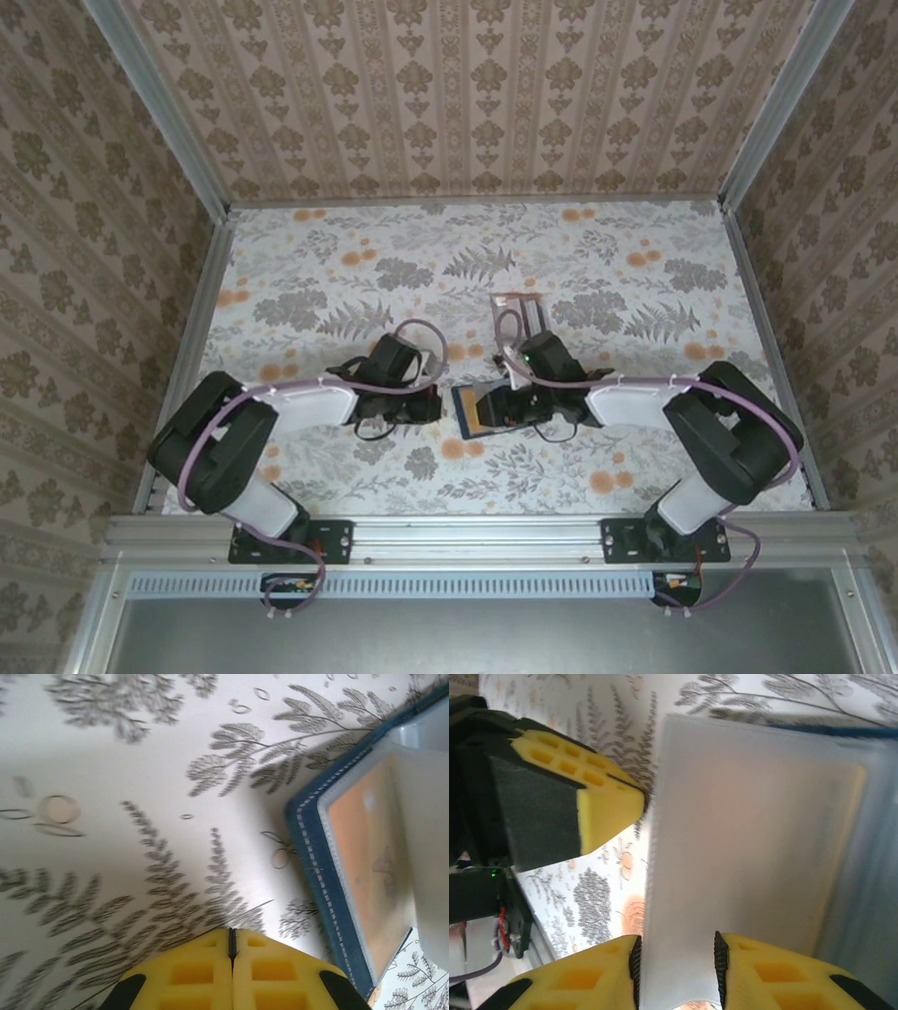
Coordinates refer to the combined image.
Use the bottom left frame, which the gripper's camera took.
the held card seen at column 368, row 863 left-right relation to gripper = right
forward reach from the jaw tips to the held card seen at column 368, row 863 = 0.024m
